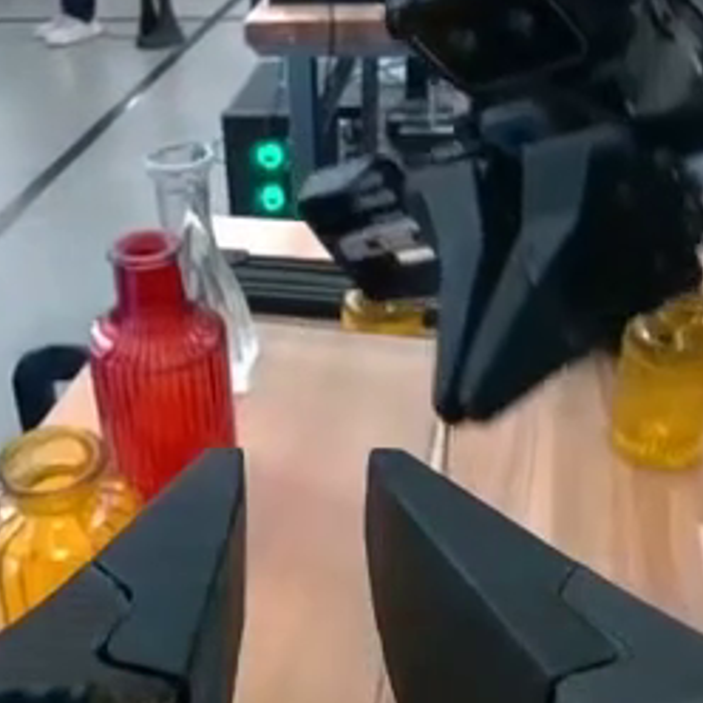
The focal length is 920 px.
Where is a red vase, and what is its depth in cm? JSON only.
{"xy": [160, 335], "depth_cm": 36.9}
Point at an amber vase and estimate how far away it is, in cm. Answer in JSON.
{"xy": [66, 505], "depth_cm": 27.9}
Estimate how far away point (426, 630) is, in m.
0.082
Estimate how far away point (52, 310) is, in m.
2.645
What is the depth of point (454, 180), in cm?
26.9
